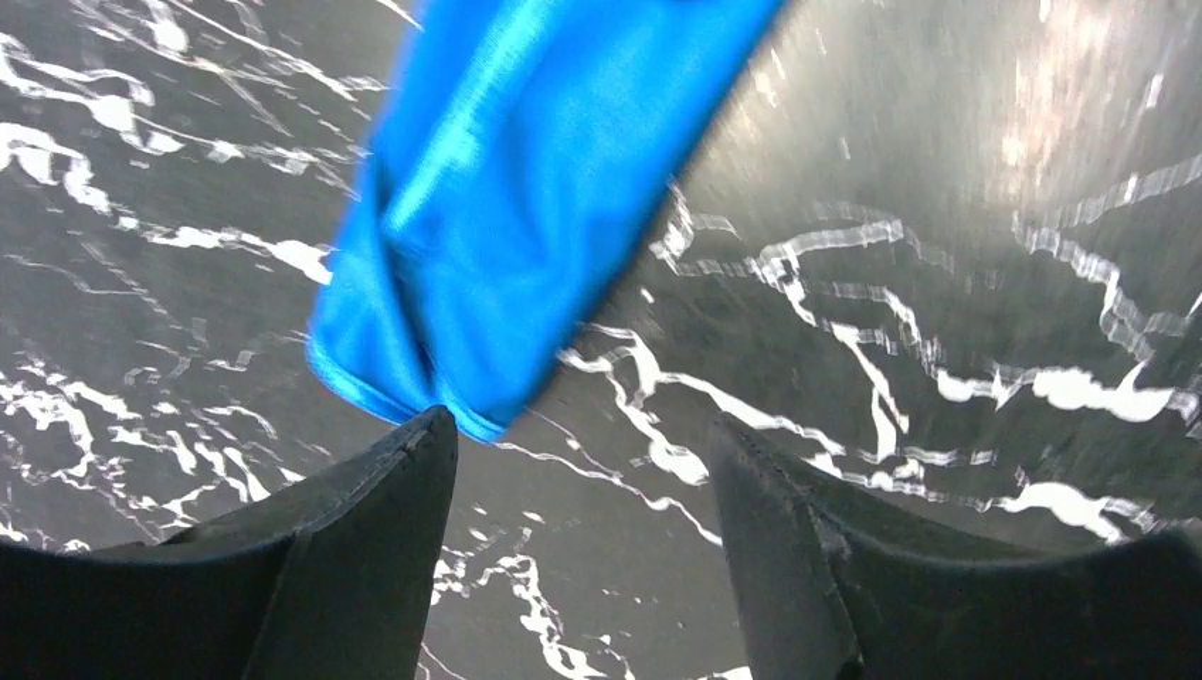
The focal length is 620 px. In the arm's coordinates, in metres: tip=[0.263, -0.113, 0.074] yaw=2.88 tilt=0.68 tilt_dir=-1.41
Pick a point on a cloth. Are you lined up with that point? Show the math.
Cloth: at (549, 109)
Where the gripper would land if lowered vertically: (638, 354)
Offset right in the image ≈ -0.023 m
Offset up in the image ≈ 0.076 m
Image right, in the arm's axes = (cos(yaw), sin(yaw)) = (cos(2.88), sin(2.88)) = (-0.966, 0.259)
Image up, in the arm's axes = (-sin(yaw), cos(yaw)) = (-0.259, -0.966)
Move = offset right · image right + offset up · image up = -0.023 · (-0.966, 0.259) + 0.076 · (-0.259, -0.966) = (0.003, -0.079) m
Target = tip + move = (0.263, -0.113) + (0.003, -0.079) = (0.266, -0.192) m
Distance to move = √(0.003² + (-0.079)²) = 0.079 m
Lined up (within 0.02 m)? 0.079 ≥ 0.02, so no
